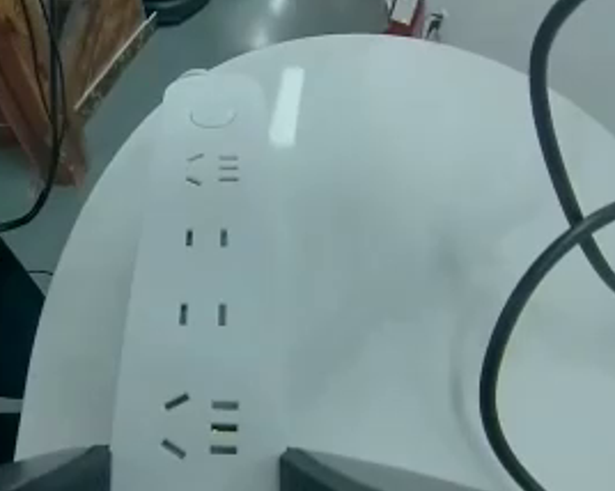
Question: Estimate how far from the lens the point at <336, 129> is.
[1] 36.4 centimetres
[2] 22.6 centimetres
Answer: 2

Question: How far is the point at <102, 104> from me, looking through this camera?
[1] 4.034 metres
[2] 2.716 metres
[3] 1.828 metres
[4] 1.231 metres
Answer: 4

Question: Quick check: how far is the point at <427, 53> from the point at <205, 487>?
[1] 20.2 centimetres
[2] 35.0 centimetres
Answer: 2

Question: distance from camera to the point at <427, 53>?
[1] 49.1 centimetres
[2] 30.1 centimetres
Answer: 2

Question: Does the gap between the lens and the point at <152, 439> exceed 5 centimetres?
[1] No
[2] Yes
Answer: 2

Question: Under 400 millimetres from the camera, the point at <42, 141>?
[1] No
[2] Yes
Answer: 1

